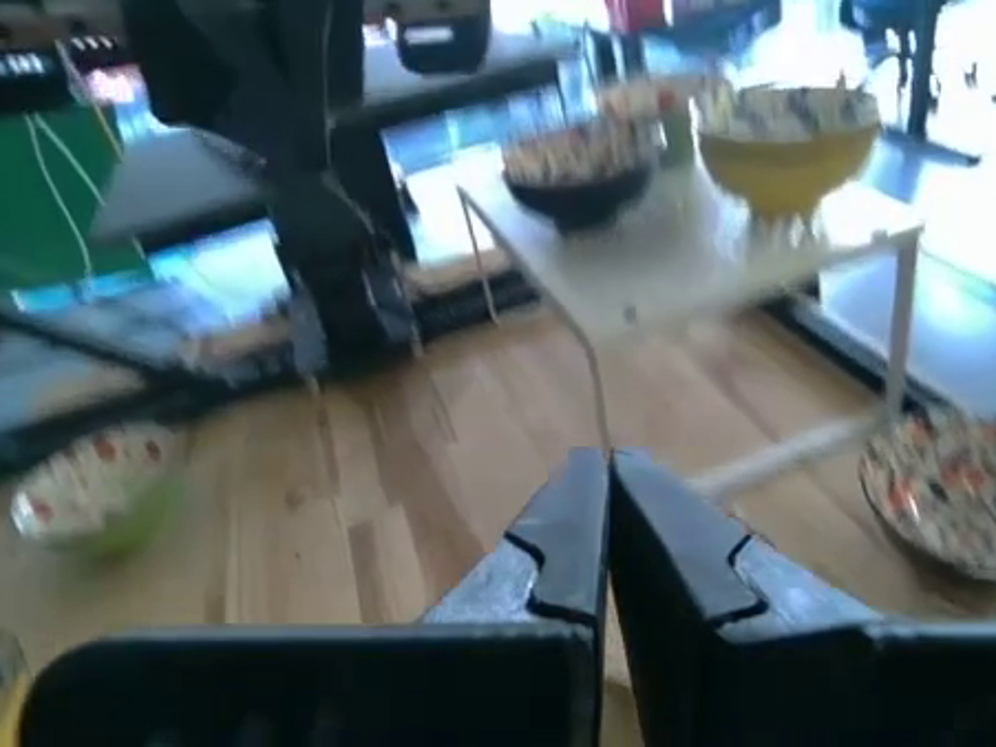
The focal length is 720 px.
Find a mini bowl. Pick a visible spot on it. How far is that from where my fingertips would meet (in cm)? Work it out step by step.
Where the fingertips would meet: at (612, 472), depth ≈ 10.9 cm
Mini bowl: at (91, 502), depth ≈ 57.1 cm
Ahead = object depth − fingertip depth = 57.1 − 10.9 = 46.2 cm
Right of the fingertips ≈ -37.3 cm
Down from the fingertips ≈ 10.4 cm
Total distance = √(ahead² + right² + down²) = √(46.2² + (-37.3)² + 10.4²) = 60.3 cm
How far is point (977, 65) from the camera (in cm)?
357.8
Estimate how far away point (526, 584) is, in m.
0.06
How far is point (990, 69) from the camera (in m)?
3.57
